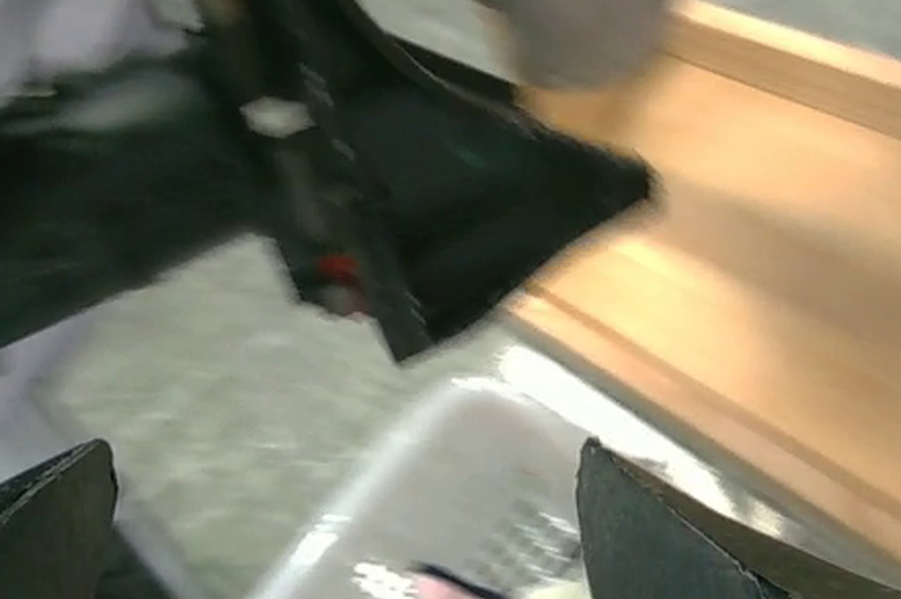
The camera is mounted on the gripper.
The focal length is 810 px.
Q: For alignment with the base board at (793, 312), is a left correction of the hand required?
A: No.
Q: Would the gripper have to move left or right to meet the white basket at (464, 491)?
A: right
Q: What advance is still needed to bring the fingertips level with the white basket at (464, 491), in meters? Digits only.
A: 0.171
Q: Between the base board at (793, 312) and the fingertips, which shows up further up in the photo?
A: The base board at (793, 312).
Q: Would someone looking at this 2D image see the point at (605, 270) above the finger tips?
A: Yes.
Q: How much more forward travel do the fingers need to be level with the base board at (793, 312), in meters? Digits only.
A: 0.250
